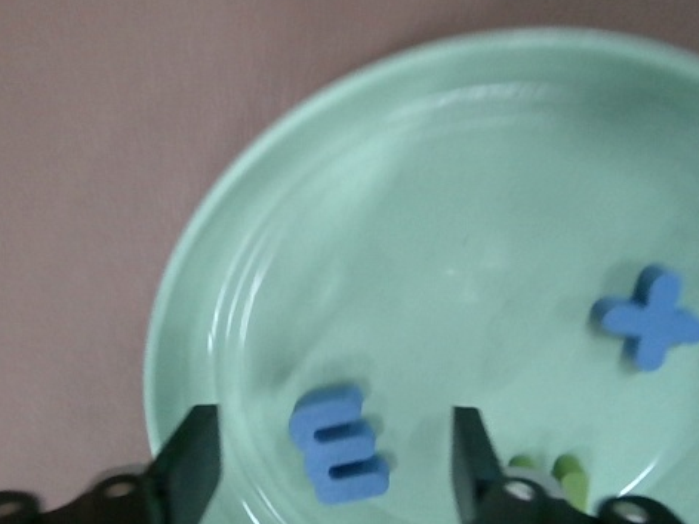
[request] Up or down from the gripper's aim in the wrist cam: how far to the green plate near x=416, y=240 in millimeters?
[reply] Up: 61 mm
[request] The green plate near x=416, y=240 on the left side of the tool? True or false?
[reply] False
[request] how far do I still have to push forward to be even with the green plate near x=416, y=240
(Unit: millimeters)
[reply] Roughly 5 mm
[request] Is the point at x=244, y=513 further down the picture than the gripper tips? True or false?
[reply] True
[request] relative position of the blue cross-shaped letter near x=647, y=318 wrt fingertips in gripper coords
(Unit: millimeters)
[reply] Right: 88 mm, up: 39 mm, back: 2 mm
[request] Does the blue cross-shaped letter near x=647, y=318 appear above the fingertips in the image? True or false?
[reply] True
